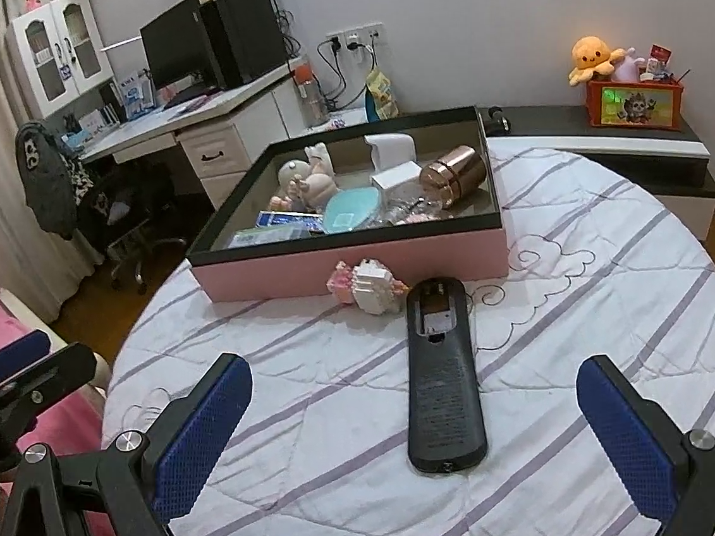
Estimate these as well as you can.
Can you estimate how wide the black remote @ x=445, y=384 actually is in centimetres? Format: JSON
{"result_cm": 4.2}
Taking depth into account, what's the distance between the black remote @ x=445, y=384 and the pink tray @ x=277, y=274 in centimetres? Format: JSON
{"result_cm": 17.1}
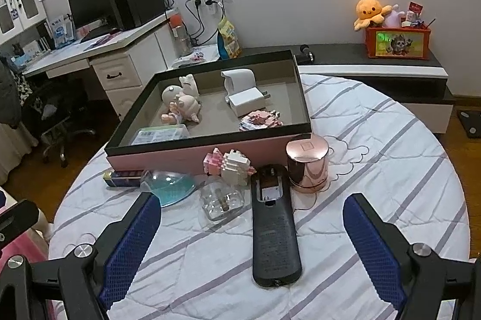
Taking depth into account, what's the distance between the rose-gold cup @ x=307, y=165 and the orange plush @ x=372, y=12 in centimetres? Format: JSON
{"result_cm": 111.3}
